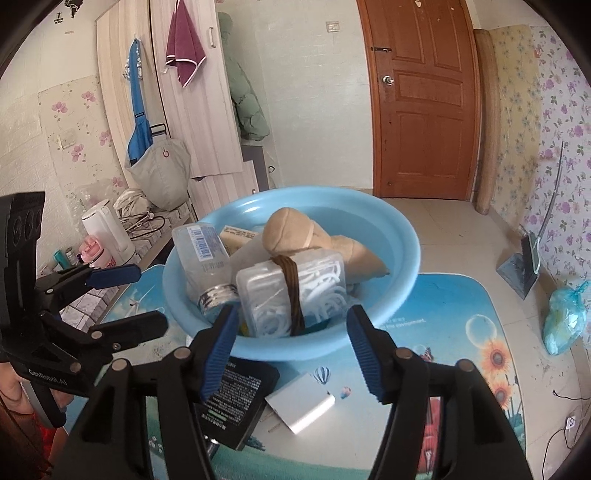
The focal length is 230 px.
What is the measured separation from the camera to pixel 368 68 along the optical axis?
103.2cm

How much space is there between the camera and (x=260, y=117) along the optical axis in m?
1.069

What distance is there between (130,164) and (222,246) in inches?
34.86

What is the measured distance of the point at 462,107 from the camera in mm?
1016

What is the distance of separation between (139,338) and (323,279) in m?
0.133

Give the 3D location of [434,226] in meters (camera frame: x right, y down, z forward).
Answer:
(0.902, -0.142, 1.236)

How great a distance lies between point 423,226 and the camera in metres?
1.256

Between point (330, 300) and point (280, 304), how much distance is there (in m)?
0.041

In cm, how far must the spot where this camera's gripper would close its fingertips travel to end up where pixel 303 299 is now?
2.7

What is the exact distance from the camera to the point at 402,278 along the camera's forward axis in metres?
0.151

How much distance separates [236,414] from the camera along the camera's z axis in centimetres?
14.3

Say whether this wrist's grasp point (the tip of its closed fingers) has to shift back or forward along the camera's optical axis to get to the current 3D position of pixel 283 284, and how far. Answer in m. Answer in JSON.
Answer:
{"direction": "forward", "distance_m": 0.018}

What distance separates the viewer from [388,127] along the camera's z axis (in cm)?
126.3

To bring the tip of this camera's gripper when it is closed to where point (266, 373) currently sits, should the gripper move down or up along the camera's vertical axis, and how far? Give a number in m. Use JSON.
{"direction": "down", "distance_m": 0.071}

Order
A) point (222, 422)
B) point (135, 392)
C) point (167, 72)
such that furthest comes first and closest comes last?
point (167, 72) → point (222, 422) → point (135, 392)

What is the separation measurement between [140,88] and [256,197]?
894mm

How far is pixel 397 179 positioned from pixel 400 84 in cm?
70.6

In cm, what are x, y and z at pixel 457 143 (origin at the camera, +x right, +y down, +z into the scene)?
(120.3, -77.1, 119.2)

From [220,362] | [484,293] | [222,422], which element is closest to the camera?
[220,362]

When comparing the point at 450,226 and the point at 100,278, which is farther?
the point at 450,226

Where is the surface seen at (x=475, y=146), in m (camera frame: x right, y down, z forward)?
(1.368, -0.773, 1.148)

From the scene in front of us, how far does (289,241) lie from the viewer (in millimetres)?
168

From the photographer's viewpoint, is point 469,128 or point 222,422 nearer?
point 222,422

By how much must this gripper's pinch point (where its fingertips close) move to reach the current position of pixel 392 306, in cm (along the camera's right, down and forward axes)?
(6.2, 0.0, 0.2)

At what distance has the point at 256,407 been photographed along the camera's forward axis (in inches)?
5.92

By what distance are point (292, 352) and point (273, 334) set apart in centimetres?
3.2
